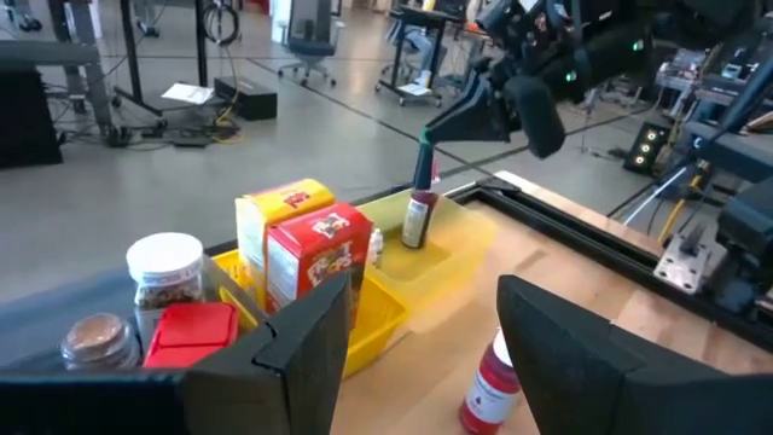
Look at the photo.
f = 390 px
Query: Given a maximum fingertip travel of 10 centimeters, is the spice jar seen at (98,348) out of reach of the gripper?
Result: yes
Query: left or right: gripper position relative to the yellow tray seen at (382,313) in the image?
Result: right
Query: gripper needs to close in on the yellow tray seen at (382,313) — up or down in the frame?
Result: down
